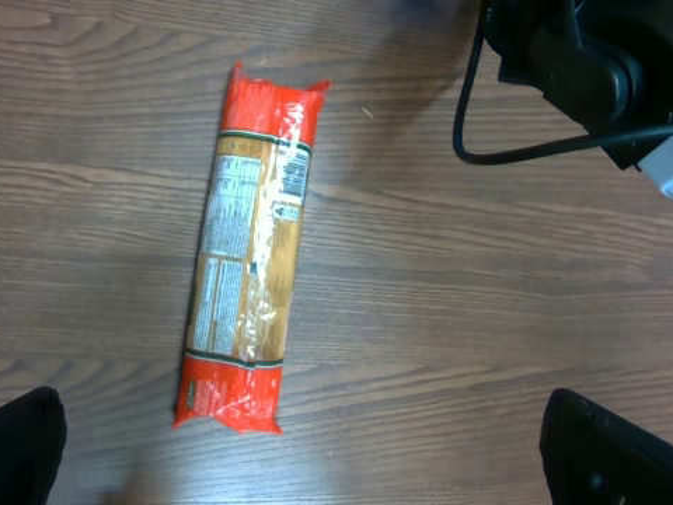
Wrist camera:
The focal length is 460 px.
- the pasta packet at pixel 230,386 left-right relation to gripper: left
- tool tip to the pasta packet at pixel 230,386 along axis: 8.1 in
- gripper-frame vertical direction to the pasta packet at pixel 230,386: down
